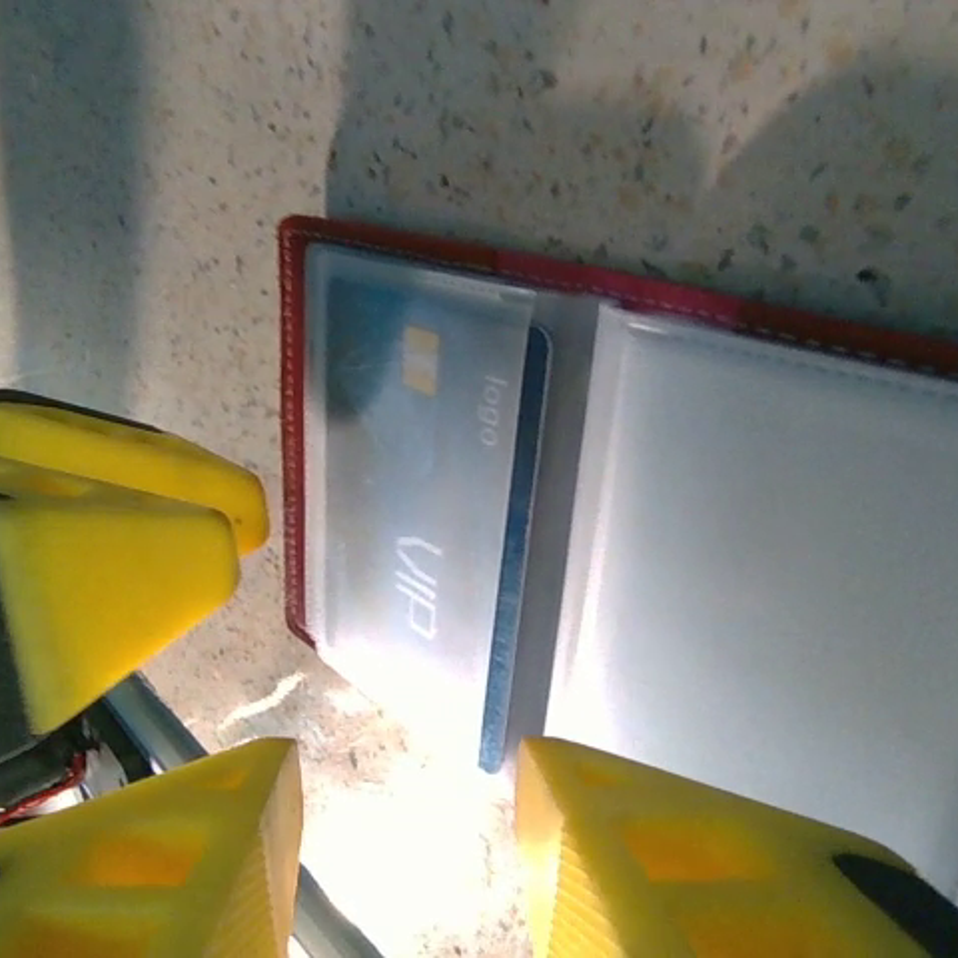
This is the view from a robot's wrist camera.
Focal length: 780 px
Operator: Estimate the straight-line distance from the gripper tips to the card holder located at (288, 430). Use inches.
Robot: 4.0in
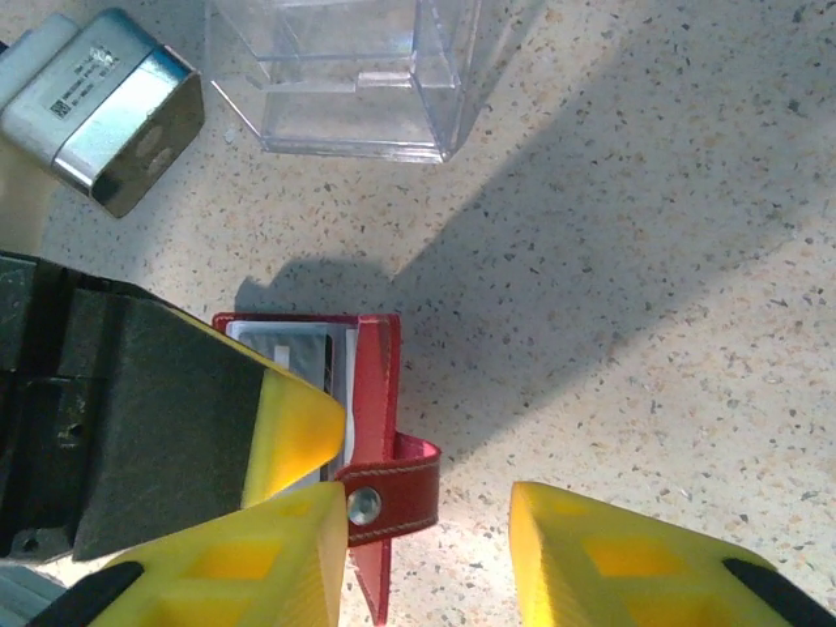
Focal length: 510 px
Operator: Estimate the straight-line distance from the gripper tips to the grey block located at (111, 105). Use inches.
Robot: 4.5in
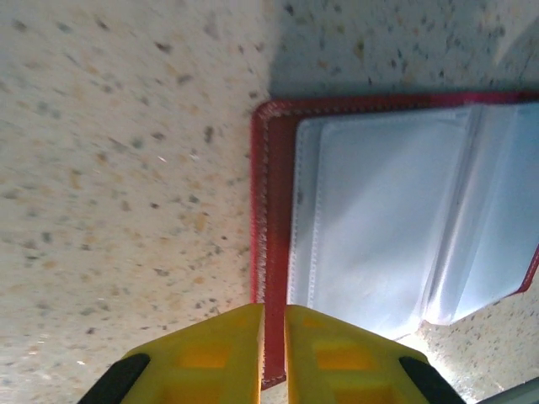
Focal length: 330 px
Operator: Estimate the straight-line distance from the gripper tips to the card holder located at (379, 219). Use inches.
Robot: 1.8in
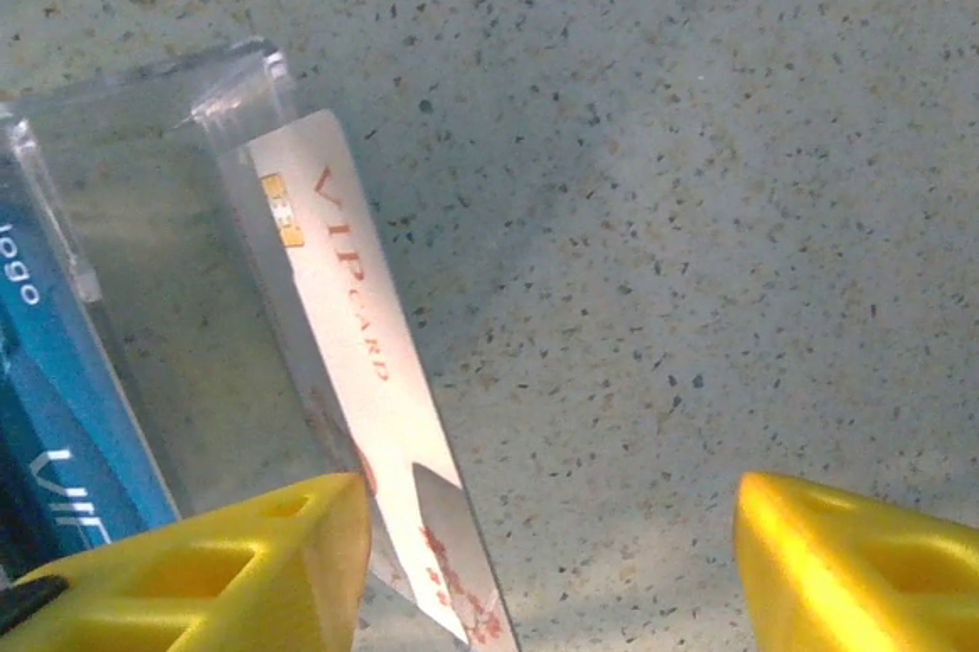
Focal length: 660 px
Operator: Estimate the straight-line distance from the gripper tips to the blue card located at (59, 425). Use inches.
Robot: 3.0in
